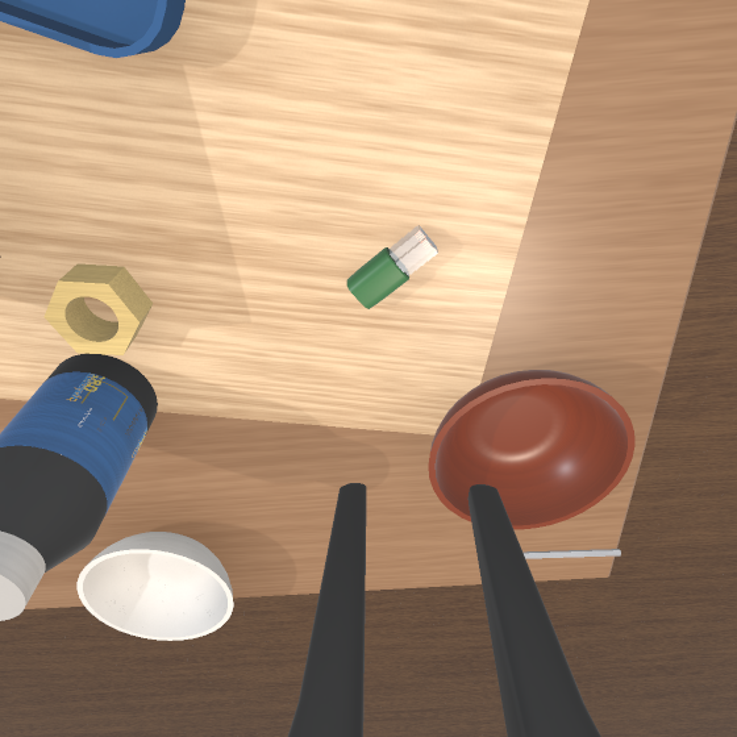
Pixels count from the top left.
For the bowl at <532, 446> and the bottle at <66, 466>, how much farther from the camera is the first in inches? A rough figure will do.
=> About 3 inches.
For the point at <537, 471> and the nut at <88, 324>, how much farther from the camera is the first in inches? A rough figure will do.
=> About 2 inches.
For the point at <196, 577> and the point at <7, 267>, how much farther from the camera is the first in inches? A rough figure will do.
=> About 4 inches.
